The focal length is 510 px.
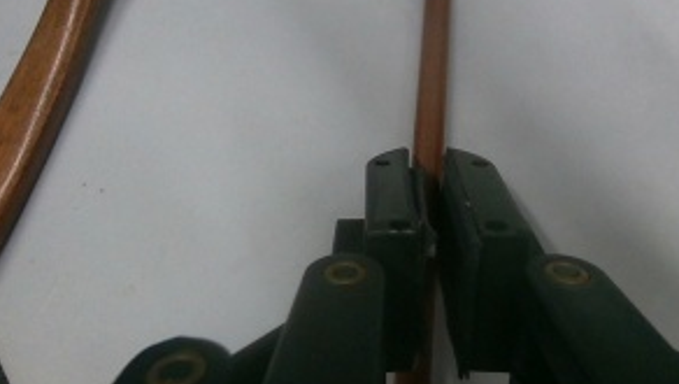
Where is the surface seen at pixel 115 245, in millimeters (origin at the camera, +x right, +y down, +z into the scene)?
(-51, 12, 119)

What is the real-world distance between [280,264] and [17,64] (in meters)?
0.09

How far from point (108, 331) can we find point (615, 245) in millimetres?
112

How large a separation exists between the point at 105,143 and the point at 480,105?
3.51 inches

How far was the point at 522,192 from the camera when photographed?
0.360 feet

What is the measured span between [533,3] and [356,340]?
98 millimetres

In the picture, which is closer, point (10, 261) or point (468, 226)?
point (468, 226)

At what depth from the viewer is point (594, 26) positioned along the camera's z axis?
0.12 metres

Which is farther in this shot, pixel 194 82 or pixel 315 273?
pixel 194 82

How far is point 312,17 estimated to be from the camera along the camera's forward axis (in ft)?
0.41

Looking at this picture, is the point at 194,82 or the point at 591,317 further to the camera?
the point at 194,82

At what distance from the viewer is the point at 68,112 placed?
0.416 feet

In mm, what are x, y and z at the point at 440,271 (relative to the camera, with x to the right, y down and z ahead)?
(18, 14, 90)

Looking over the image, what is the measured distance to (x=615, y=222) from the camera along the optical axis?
10.6cm

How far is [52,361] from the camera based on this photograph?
116 mm

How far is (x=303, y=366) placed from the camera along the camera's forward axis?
55 millimetres

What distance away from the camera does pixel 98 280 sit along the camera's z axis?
0.387 ft

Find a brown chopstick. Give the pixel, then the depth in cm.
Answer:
[436,29], 11.7 cm
